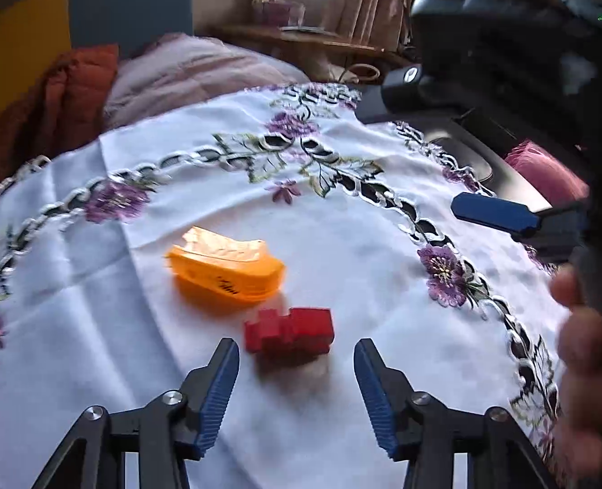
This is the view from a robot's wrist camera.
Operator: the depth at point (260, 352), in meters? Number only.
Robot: 0.134
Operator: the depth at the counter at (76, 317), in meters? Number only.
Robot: 0.128
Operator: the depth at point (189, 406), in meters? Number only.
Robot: 0.066
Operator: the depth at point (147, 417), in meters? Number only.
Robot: 0.058
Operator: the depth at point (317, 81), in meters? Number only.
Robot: 0.864
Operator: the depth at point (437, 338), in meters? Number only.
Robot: 0.166
